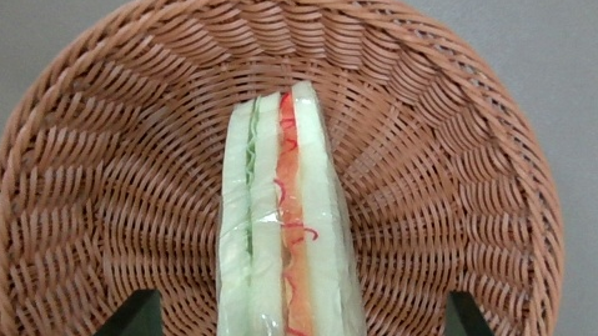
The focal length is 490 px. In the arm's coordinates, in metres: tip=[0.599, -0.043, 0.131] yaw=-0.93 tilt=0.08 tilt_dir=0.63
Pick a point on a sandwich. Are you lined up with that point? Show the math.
Sandwich: pixel (284, 251)
Where the gripper would land: (311, 274)
Error right in the image ≈ -0.012 m
Error up in the image ≈ 0.006 m
Image right, in the arm's axes = (cos(yaw), sin(yaw)) = (cos(-0.93), sin(-0.93)) = (0.598, -0.802)
Image up, in the arm's axes = (-sin(yaw), cos(yaw)) = (0.802, 0.598)
Move = error right × image right + error up × image up = -0.012 × (0.598, -0.802) + 0.006 × (0.802, 0.598) = (-0.002, 0.013) m
New position = tip + move = (0.599, -0.043) + (-0.002, 0.013) = (0.597, -0.030) m
Length of the move = √((-0.002)² + 0.013²) = 0.013 m
Lined up (within 0.02 m)? 0.013 < 0.02, so yes
